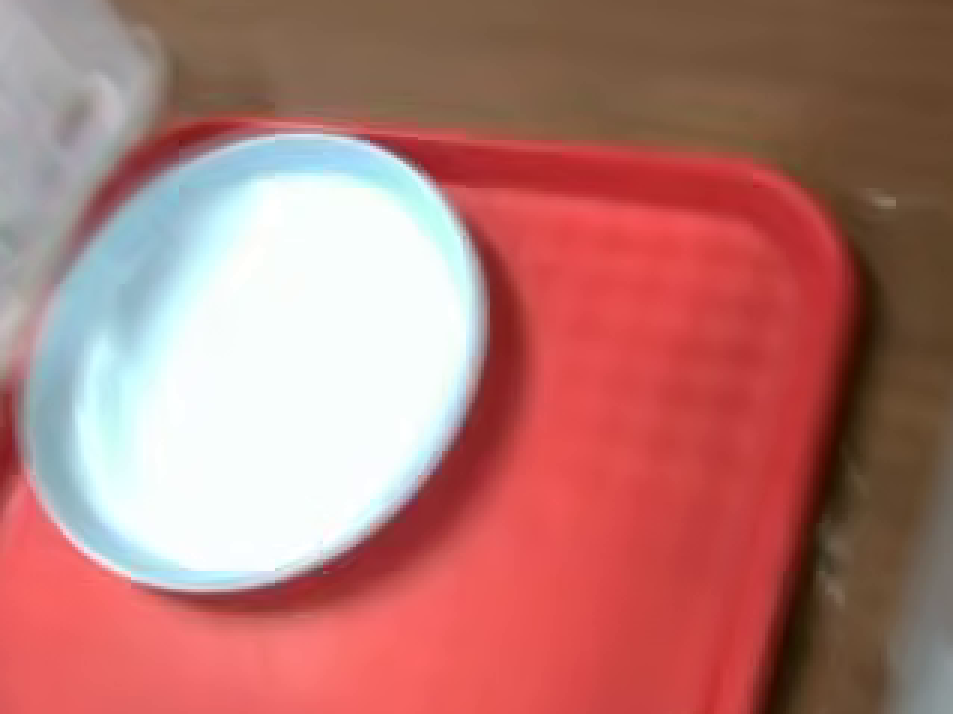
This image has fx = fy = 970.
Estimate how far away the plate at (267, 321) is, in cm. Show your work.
True size ≈ 18.5 cm
Opposite edges: (117, 571), (394, 156)
Size in pixels = sqrt((394 - 117)^2 + (571 - 156)^2) = 499 px
Distance from the camera = focal length * true size / size in pixels = 970 * 18.5 / 499 = 36.0 cm
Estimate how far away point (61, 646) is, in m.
0.36
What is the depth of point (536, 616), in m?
0.31
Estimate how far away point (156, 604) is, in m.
0.35
